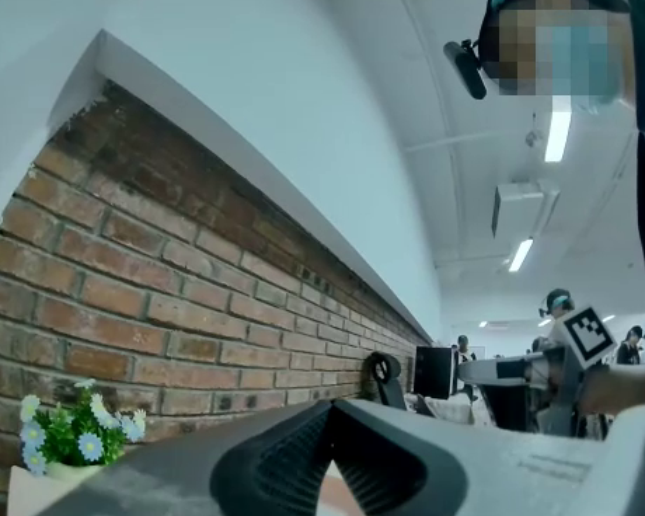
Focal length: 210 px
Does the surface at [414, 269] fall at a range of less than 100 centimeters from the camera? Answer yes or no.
No

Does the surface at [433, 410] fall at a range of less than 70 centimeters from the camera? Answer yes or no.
No

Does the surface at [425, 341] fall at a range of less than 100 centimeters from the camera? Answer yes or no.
No

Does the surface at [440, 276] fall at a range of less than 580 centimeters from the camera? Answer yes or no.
Yes

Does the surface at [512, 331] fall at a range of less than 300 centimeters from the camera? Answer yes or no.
No

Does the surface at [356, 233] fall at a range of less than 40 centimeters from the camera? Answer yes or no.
No

